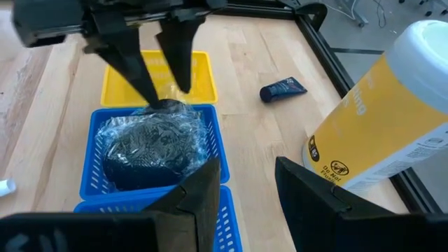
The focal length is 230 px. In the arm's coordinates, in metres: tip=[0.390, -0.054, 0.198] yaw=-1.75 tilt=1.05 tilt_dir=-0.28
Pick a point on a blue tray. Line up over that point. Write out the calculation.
Blue tray: pixel (96, 187)
Where the gripper would land: (206, 250)
Gap right in the picture ≈ -0.126 m
Gap up in the picture ≈ 0.048 m
Picture right, in the arm's axes = (cos(yaw), sin(yaw)) = (cos(-1.75), sin(-1.75)) = (-0.178, -0.984)
Picture up, in the arm's axes = (-sin(yaw), cos(yaw)) = (0.984, -0.178)
Move = gap right × picture right + gap up × picture up = -0.126 × (-0.178, -0.984) + 0.048 × (0.984, -0.178) = (0.070, 0.115) m
Target = tip + move = (0.390, -0.054) + (0.070, 0.115) = (0.460, 0.061) m
Distance to move = √(0.070² + 0.115²) = 0.135 m
Lined up already (within 0.02 m)? 0.135 ≥ 0.02, so no
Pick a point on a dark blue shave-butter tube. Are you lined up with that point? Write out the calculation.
Dark blue shave-butter tube: pixel (287, 87)
Where the gripper would land: (206, 250)
Gap right in the picture ≈ 0.135 m
Gap up in the picture ≈ 0.270 m
Picture right, in the arm's axes = (cos(yaw), sin(yaw)) = (cos(-1.75), sin(-1.75)) = (-0.178, -0.984)
Picture up, in the arm's axes = (-sin(yaw), cos(yaw)) = (0.984, -0.178)
Move = gap right × picture right + gap up × picture up = 0.135 × (-0.178, -0.984) + 0.270 × (0.984, -0.178) = (0.242, -0.181) m
Target = tip + move = (0.390, -0.054) + (0.242, -0.181) = (0.632, -0.235) m
Distance to move = √(0.242² + (-0.181)²) = 0.302 m
Lined up (within 0.02 m)? 0.302 ≥ 0.02, so no
